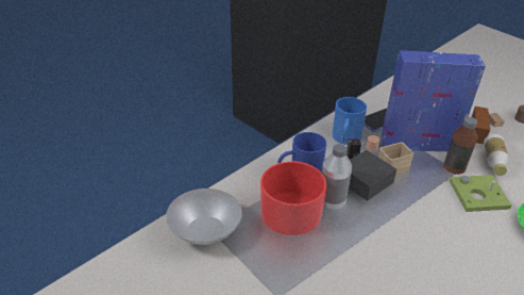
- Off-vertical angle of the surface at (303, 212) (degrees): 1 degree
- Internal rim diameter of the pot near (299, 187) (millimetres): 130 millimeters
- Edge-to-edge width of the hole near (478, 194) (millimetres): 37 millimeters
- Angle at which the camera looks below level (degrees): 38 degrees
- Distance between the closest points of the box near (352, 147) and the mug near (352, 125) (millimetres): 24 millimeters
